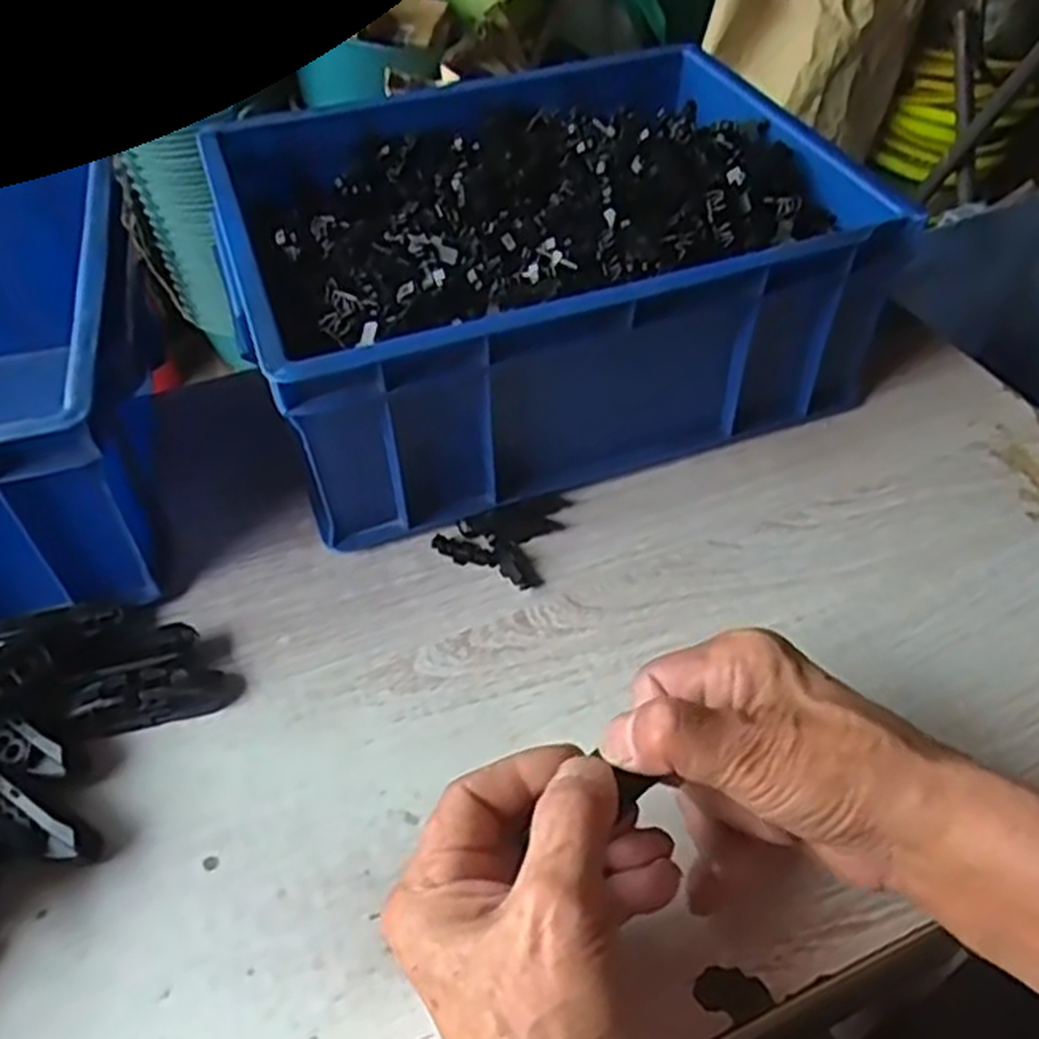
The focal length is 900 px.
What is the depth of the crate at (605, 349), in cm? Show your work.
Edges: (273, 402), (923, 216)
Real size ≈ 40.7 cm
Apparent size = sqrt((923 - 273)^2 + (402 - 216)^2) = 676 px
Depth = focal length * real size / apparent size = 900 * 40.7 / 676 = 54.2 cm
